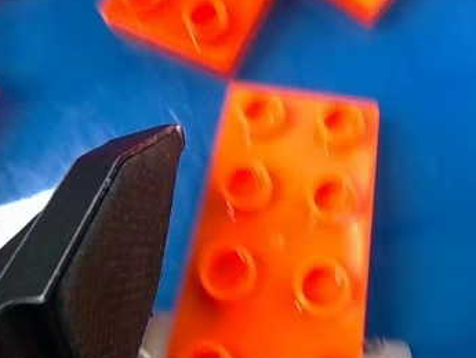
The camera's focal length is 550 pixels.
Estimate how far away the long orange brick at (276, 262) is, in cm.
10.3
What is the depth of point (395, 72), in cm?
13.3
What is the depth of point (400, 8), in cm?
13.8
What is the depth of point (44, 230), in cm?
6.5
